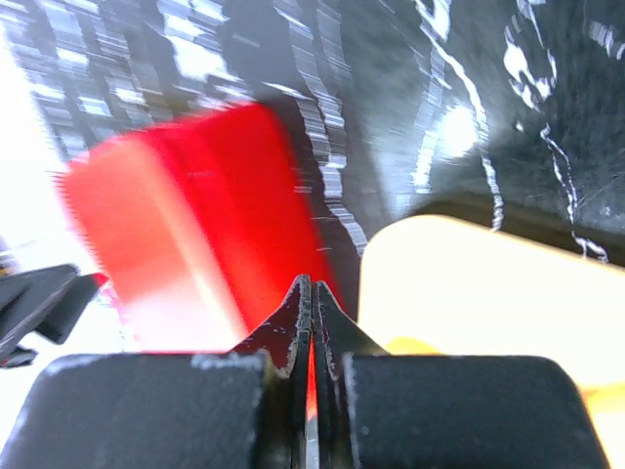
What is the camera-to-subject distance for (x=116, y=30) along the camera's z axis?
255 mm

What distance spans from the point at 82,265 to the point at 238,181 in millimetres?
371

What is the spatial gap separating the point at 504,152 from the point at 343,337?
9.7 cm

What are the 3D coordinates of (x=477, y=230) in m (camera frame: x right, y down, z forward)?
(0.064, -0.003, 0.151)

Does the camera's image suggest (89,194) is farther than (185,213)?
Yes

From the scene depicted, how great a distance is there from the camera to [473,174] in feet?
0.49

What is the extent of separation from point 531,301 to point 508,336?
23mm

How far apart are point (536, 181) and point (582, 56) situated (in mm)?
41

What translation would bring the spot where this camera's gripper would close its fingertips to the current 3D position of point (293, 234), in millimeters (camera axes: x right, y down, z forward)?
(-10, -21, 56)

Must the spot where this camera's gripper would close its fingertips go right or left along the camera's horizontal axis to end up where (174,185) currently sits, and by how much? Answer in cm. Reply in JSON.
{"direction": "left", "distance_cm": 5.8}

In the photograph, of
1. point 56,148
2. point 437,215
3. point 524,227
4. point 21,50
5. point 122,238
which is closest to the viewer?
point 524,227

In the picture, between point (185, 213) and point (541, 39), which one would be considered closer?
point (541, 39)

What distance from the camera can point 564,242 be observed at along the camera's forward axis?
0.14 m

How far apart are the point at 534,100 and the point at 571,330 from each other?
8.8cm

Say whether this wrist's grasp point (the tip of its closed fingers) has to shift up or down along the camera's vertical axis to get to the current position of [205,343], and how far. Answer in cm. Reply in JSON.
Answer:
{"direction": "down", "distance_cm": 3.9}

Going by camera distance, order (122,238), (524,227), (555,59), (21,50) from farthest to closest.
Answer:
(21,50), (122,238), (524,227), (555,59)

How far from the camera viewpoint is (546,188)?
13.6 centimetres

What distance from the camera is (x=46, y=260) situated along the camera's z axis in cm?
42.9

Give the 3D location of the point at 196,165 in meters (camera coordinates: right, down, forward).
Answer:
(-0.052, -0.032, 0.167)

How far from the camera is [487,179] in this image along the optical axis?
14.7 centimetres

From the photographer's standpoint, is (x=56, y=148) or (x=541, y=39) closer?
(x=541, y=39)

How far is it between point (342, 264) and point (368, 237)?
28mm

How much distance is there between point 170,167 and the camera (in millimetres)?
161

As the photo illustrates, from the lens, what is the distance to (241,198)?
0.598 feet

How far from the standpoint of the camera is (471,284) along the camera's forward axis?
0.17 meters

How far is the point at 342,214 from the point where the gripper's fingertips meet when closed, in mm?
63

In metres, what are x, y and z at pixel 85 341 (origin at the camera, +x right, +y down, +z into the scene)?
(-0.415, 0.185, 0.681)
